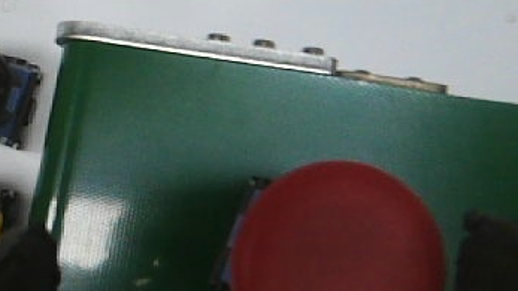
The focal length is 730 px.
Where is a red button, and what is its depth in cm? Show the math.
Position in the image: (339, 248)
Edge pixels: (232, 270), (444, 270)
Span in the image = 444 - 232 = 212 px
Real span ≈ 3.7 cm
Depth = focal length * real span / span in the image = 730 * 3.7 / 212 = 12.7 cm
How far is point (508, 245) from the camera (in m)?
0.108
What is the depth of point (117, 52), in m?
0.204
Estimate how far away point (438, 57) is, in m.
0.282
